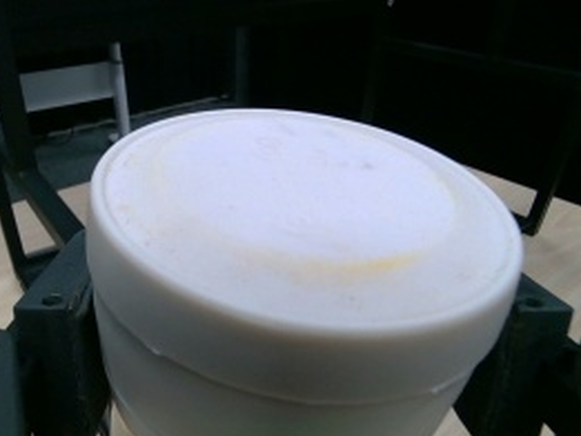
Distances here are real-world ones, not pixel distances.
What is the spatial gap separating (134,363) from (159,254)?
1.8 centimetres

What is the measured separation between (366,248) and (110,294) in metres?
0.034

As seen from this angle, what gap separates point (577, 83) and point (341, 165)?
1.206ft

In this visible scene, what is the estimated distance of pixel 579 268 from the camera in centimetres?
41.5

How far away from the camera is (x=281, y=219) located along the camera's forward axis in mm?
66

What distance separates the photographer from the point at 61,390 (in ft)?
0.232

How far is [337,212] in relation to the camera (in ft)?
0.227

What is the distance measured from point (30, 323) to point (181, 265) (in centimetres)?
3.1

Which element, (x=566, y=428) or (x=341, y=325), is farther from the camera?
(x=566, y=428)

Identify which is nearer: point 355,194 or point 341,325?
point 341,325

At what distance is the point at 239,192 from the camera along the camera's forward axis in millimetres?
70

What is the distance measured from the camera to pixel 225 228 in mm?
62

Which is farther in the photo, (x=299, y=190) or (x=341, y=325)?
(x=299, y=190)

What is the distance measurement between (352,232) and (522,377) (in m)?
0.038

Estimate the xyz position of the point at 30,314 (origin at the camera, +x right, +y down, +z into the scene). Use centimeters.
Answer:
(-3.9, 1.5, 6.8)

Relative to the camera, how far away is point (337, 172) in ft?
0.258

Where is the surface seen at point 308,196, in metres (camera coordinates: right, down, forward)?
(0.002, -0.003, 0.071)

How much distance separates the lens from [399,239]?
0.217ft

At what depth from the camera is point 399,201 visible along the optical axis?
7.4 centimetres

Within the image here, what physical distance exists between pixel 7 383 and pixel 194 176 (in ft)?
0.124

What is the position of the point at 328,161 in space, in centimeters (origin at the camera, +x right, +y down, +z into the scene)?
(0.6, -0.9, 8.1)
